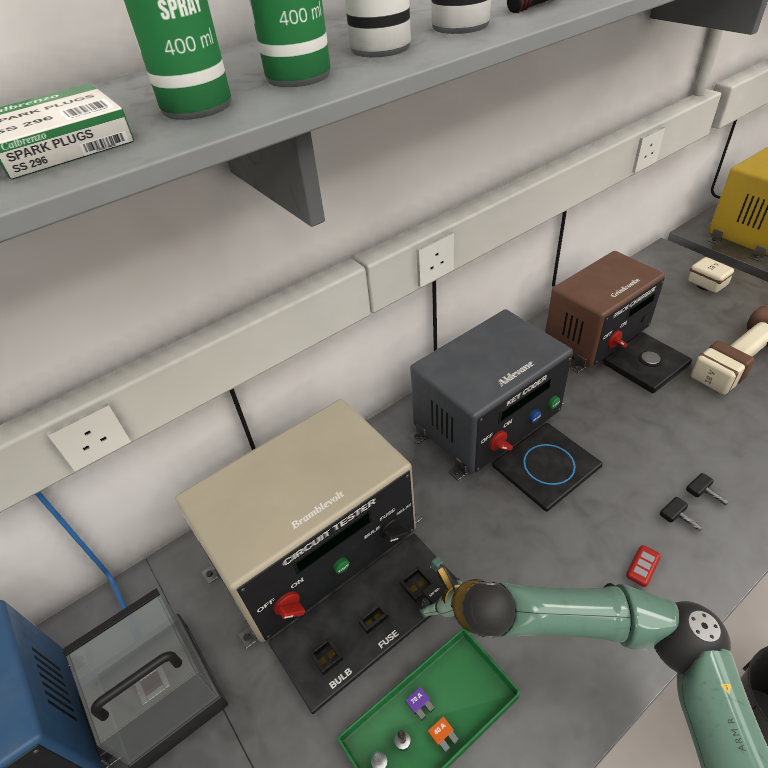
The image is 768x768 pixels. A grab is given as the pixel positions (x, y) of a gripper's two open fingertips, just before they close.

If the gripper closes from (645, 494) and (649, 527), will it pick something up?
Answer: No

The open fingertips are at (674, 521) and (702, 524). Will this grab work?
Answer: No

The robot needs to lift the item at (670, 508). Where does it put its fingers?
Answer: [[668, 495], [677, 529]]

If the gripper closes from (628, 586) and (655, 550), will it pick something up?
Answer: Yes

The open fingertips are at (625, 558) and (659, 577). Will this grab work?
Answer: Yes

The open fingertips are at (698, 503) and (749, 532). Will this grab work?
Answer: No

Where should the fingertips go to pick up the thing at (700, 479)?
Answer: [[689, 502], [716, 478]]

